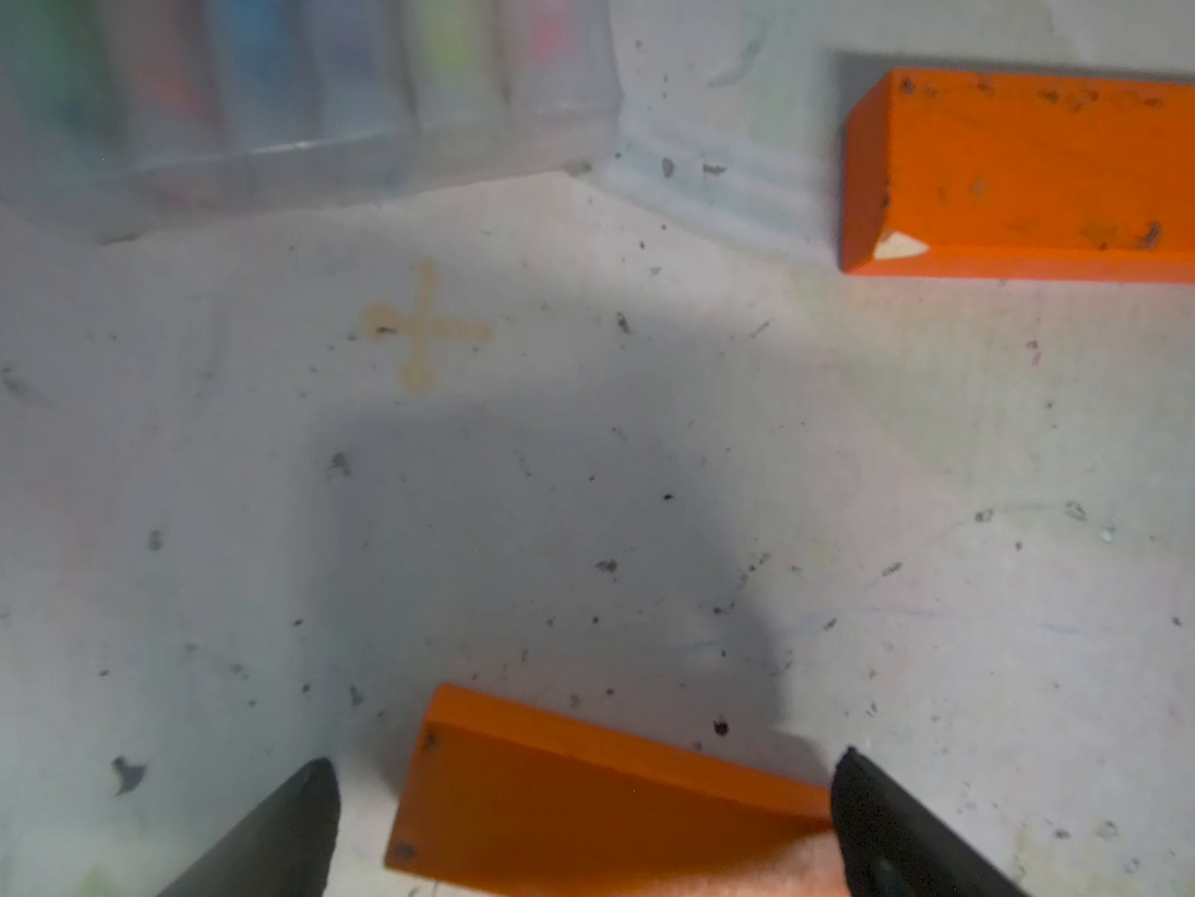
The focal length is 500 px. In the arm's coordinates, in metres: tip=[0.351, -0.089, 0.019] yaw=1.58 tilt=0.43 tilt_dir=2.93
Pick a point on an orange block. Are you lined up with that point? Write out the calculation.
Orange block: pixel (547, 805)
Going straight down, the gripper lands at: (582, 765)
Offset right in the image ~ -0.007 m
Offset up in the image ~ -0.003 m
Image right, in the arm's axes = (cos(yaw), sin(yaw)) = (cos(1.58), sin(1.58)) = (-0.009, 1.000)
Image up, in the arm's axes = (-sin(yaw), cos(yaw)) = (-1.000, -0.009)
Move = offset right * image right + offset up * image up = -0.007 * (-0.009, 1.000) + (-0.003) * (-1.000, -0.009) = (0.003, -0.007) m
Goal = tip + move = (0.351, -0.089) + (0.003, -0.007) = (0.354, -0.096) m
Length of the move = sqrt(0.003**2 + (-0.007)**2) = 0.008 m
Lined up (within 0.02 m)? 0.008 < 0.02, so yes
